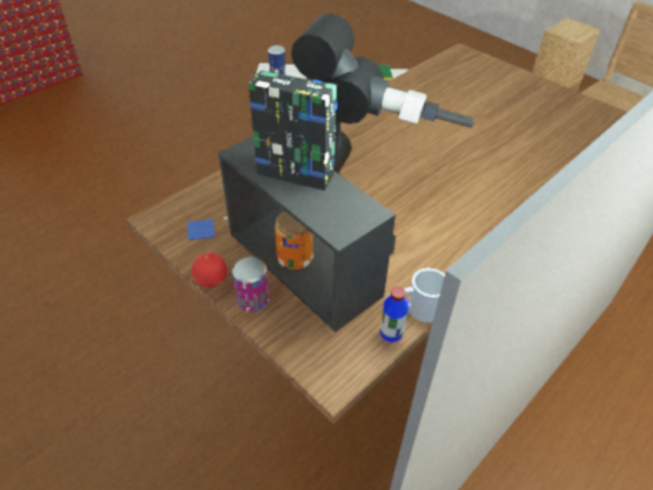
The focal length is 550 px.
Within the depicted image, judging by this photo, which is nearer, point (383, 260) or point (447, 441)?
point (447, 441)

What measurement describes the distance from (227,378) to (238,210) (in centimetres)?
91.1

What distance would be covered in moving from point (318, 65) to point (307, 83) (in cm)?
18.7

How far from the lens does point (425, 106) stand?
46.40 inches

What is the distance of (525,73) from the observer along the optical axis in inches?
79.90

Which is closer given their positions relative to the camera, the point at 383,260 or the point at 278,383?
the point at 383,260

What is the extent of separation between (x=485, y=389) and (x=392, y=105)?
2.063 ft

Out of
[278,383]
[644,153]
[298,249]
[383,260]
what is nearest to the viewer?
[644,153]

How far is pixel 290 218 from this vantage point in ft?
4.132

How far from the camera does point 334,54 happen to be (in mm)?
1155

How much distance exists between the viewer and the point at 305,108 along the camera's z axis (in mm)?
1016

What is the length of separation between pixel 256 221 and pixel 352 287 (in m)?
0.405

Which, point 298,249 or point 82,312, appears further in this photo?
point 82,312

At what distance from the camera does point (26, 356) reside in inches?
82.83

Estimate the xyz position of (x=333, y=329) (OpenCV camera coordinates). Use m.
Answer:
(0.015, 0.185, 1.211)

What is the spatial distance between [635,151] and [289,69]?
65.06 inches

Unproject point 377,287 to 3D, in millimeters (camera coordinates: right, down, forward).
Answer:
(115, 96, 1233)

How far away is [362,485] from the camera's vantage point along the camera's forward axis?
5.877 ft

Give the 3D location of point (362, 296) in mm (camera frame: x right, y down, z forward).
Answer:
(79, 112, 1203)

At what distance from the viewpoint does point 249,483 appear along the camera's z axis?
5.870 ft

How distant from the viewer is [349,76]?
3.863ft

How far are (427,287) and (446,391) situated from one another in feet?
1.524

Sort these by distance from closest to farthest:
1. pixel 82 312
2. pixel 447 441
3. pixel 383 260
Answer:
pixel 447 441
pixel 383 260
pixel 82 312
